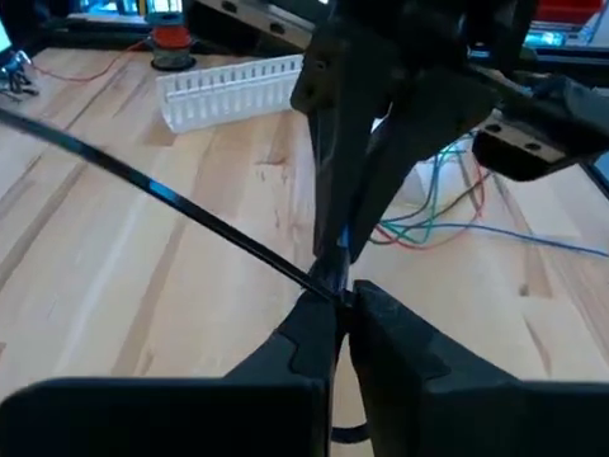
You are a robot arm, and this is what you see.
The point at (46, 300) or the point at (182, 90), which one's closer?
the point at (46, 300)
How far away does the point at (138, 66) sit from the point where this was shot? (in cm)
60.8 cm
What is the range offset of the point at (39, 27) behind the point at (448, 132)? (in cm)
48.0 cm
Let me know the depth of the point at (367, 259). (in cm)
34.0 cm
How far does the camera sit from the point at (496, 286)? (in cm)
33.0 cm
Distance from the point at (182, 90) to the point at (138, 66)? (in cm)
18.5 cm
